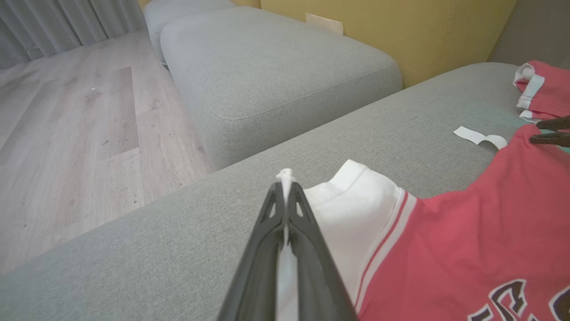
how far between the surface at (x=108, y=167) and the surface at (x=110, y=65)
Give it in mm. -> 1488 mm
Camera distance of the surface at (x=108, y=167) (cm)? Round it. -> Approximately 89 cm.
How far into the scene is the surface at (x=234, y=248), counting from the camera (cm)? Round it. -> The depth is 21 cm.
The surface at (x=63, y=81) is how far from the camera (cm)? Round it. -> Its depth is about 169 cm.
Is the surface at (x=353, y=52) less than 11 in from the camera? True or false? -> False
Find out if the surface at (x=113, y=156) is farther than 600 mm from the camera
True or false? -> True
